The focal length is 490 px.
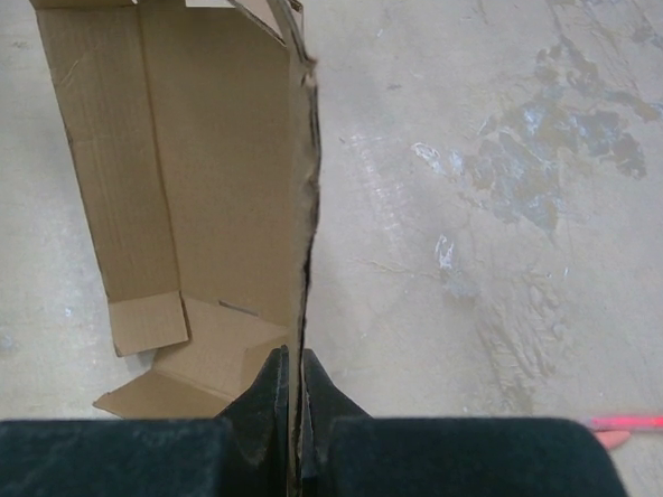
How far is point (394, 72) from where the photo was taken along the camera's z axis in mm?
391

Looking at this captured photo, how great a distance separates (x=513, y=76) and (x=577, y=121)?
0.060 metres

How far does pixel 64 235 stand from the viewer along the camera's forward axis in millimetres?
333

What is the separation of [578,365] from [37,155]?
41.1cm

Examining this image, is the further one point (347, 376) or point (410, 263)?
point (410, 263)

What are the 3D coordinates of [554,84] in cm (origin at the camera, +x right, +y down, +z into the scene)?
(17.5, -12.9, 39.5)

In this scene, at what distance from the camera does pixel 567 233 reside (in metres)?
0.354

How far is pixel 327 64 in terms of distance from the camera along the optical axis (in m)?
0.390

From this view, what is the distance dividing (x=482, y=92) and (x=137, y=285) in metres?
0.295

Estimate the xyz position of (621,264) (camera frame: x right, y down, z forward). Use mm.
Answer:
(201, 12, 349)

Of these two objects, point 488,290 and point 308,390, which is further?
point 488,290

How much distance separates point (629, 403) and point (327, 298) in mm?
204

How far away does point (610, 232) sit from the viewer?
1.170 ft

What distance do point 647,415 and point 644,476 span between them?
3.6 centimetres

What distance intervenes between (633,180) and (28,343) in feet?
1.452

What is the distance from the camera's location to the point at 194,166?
0.237 metres

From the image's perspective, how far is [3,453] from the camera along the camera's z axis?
0.032 m

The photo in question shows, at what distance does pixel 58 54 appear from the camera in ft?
0.683

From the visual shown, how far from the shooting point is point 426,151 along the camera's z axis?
370 mm

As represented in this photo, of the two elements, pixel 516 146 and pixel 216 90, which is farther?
pixel 516 146

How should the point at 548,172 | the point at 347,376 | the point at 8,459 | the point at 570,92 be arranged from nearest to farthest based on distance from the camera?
1. the point at 8,459
2. the point at 347,376
3. the point at 548,172
4. the point at 570,92

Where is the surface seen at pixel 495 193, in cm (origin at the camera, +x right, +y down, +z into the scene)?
(11.8, -4.0, 36.1)

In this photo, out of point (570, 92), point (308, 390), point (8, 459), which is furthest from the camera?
point (570, 92)
